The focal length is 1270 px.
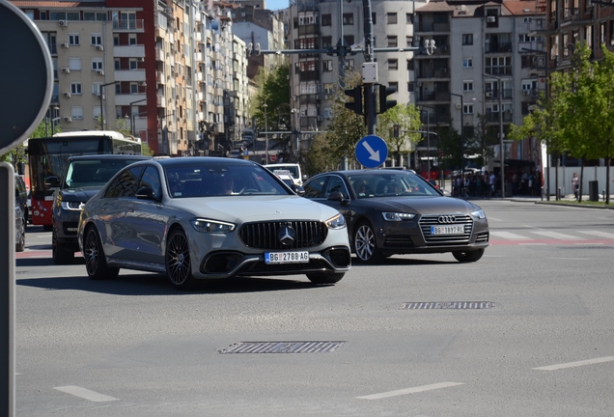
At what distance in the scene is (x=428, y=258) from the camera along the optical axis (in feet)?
70.9

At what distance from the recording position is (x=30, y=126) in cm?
438

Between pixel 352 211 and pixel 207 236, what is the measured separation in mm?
6397

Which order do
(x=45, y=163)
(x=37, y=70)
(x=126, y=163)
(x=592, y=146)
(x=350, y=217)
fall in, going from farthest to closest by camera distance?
1. (x=592, y=146)
2. (x=45, y=163)
3. (x=126, y=163)
4. (x=350, y=217)
5. (x=37, y=70)

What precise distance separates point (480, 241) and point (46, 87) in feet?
51.1

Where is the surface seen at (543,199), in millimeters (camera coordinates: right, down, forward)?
(13877, -539, 74500)

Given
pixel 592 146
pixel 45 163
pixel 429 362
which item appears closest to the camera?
pixel 429 362

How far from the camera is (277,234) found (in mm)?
14555

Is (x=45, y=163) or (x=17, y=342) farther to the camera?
(x=45, y=163)

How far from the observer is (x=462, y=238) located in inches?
760

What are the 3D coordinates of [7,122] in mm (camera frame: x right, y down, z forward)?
(-1035, -298, 4375)

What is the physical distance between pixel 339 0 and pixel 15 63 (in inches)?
1553

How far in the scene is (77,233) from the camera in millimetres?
19359

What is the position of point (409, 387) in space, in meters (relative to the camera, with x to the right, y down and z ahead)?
(0.62, 1.08, 7.67)

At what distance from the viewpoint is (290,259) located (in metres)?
14.6

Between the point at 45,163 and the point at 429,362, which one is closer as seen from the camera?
the point at 429,362

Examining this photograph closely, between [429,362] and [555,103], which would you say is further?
[555,103]

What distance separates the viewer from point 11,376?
4273 millimetres

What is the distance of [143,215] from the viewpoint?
15906 millimetres

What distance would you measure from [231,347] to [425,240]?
31.9 feet

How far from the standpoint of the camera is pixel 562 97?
69.6 m

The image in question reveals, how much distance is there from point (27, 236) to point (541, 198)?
45.4 metres

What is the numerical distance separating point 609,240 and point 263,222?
42.0 feet
